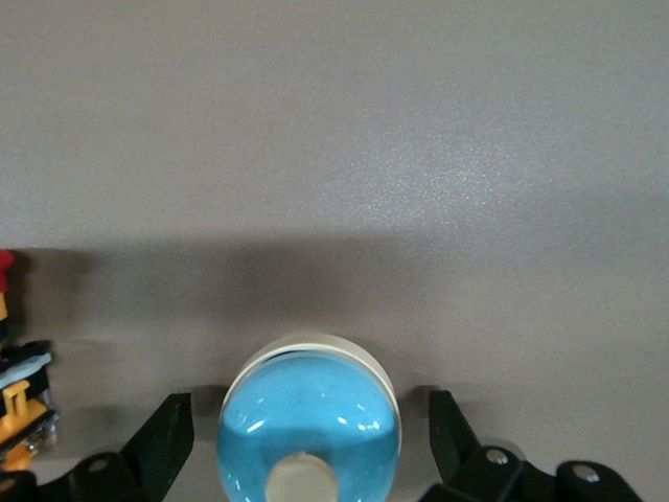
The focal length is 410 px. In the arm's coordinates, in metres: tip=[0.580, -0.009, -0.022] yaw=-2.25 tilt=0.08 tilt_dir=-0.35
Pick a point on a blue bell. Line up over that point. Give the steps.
Blue bell: pixel (308, 426)
Spot straight below the gripper: (310, 399)
Error right in the image ≈ 0.003 m
Error up in the image ≈ 0.012 m (measured in the arm's xy plane; from this camera angle, the point appears below the landing spot)
Image right, in the arm's axes = (cos(yaw), sin(yaw)) = (cos(-2.25), sin(-2.25)) = (-0.628, -0.778)
Image up, in the arm's axes = (-sin(yaw), cos(yaw)) = (0.778, -0.628)
Move = error right × image right + error up × image up = 0.003 × (-0.628, -0.778) + 0.012 × (0.778, -0.628) = (0.007, -0.010) m
Target = tip + move = (0.580, -0.009) + (0.007, -0.010) = (0.587, -0.019) m
Length of the move = √(0.007² + (-0.010)²) = 0.012 m
Lined up already (within 0.02 m)? 0.012 < 0.02, so yes
